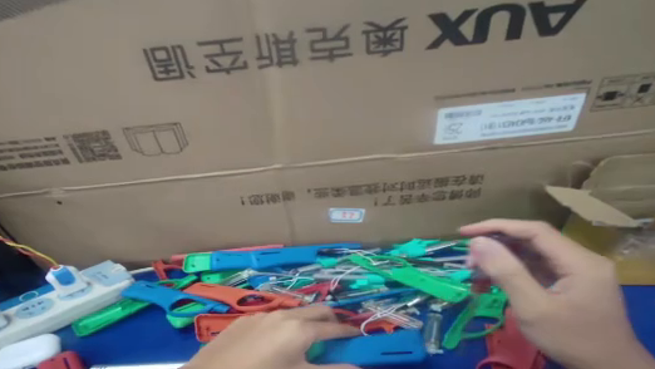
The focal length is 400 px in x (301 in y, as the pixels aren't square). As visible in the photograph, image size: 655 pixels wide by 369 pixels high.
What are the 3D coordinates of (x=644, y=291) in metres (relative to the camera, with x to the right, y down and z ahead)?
(0.335, 0.153, 0.436)

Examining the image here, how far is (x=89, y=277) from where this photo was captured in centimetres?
45.5

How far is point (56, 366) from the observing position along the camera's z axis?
0.320m

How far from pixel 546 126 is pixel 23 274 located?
2.197 ft

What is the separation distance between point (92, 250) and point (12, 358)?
19.7 cm

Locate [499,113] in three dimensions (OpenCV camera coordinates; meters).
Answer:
(0.171, -0.088, 0.451)

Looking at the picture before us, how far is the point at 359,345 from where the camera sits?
30.0 centimetres

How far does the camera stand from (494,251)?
0.250 m

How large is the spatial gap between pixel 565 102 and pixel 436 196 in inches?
6.72

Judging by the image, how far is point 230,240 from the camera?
51.0 centimetres

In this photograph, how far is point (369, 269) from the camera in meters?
0.461

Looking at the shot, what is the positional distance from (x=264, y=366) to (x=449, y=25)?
0.398 meters

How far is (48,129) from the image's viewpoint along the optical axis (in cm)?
40.8

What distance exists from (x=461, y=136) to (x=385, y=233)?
0.573ft

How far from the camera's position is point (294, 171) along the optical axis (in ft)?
1.529

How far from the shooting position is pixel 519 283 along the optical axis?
0.238 meters

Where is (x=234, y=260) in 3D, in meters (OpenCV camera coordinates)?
(-0.113, 0.122, 0.466)
